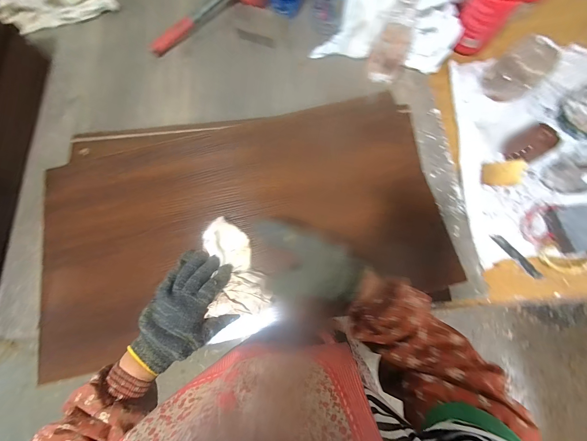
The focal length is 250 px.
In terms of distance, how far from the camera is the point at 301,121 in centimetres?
44.7

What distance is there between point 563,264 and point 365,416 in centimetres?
45.2

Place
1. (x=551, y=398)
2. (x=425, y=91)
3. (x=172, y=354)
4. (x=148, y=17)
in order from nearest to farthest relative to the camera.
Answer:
(x=172, y=354), (x=425, y=91), (x=148, y=17), (x=551, y=398)

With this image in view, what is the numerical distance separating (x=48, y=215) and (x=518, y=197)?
86.8 centimetres

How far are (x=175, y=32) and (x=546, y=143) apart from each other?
758 millimetres

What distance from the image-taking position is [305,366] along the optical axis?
10.39 inches

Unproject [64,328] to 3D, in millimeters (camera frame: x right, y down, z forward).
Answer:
(-383, 180, 412)

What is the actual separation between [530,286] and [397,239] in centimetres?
23.3

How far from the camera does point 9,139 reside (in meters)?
0.478

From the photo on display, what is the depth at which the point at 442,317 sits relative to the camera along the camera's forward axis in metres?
1.185

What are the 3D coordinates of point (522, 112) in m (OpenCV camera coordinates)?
(0.454, -0.214, 0.488)

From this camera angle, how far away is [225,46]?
1.711ft

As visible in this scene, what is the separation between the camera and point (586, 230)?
40.8cm

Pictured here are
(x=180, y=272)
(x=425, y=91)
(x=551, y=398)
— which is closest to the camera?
(x=180, y=272)

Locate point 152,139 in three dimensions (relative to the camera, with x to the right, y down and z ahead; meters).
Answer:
(-0.274, -0.157, 0.478)

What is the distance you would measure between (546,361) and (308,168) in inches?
58.80

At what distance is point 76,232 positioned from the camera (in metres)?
0.445

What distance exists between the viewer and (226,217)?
427mm

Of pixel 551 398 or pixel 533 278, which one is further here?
pixel 551 398

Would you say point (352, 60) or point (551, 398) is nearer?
point (352, 60)

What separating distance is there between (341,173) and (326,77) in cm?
23.6

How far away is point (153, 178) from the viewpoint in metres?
0.461

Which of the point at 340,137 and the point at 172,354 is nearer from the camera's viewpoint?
the point at 172,354
